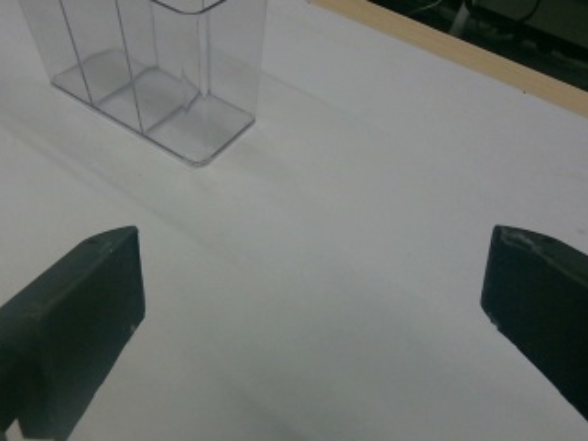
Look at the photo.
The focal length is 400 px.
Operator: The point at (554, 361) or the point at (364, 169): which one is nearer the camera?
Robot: The point at (554, 361)
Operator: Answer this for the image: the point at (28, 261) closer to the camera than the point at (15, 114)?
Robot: Yes
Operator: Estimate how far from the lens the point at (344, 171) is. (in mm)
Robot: 237 millimetres
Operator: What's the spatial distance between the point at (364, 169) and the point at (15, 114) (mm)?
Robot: 210 millimetres
